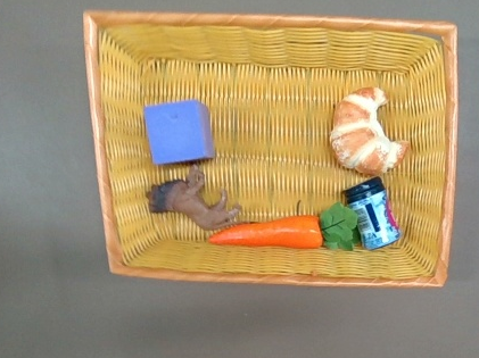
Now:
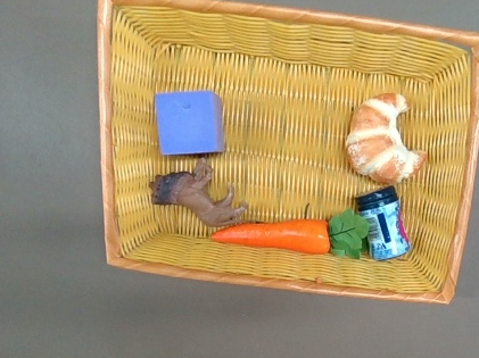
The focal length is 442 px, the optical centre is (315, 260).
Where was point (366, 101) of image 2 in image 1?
[346, 97]
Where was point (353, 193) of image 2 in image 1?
[341, 187]
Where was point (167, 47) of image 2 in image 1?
[153, 62]
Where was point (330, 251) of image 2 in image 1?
[323, 245]
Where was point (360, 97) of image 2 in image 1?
[340, 94]
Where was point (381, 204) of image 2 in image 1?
[368, 194]
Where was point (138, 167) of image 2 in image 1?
[133, 179]
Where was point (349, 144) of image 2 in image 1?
[333, 140]
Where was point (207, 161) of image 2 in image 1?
[199, 168]
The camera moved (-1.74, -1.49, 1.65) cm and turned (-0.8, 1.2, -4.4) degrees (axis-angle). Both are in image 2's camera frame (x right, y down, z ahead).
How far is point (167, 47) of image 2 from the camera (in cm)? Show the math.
Match in image 1: (153, 62)
Lens distortion: small
With the camera's turn undone = (153, 62) rotated by (0.8, -1.2, 4.4) degrees = (158, 41)
Parallax in x = 158 − 167 = -9 px, too small to triangulate
Depth ≈ 48.7 cm
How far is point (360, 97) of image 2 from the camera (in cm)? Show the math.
Match in image 1: (340, 94)
Lens distortion: small
With the camera's turn undone = (340, 94) rotated by (0.8, -1.2, 4.4) degrees = (344, 89)
Parallax in x = 344 − 360 = -16 px
Pixels from centre = 344 − 315 = 29 px
Depth = (focal length × move right − pixels from centre × move ahead) / parallax = (442 × (-1.74) − 29 × 1.65) / (-16) = (-769.08 − 47.85) / (-16) = -816.93 / (-16) = 51.1 cm
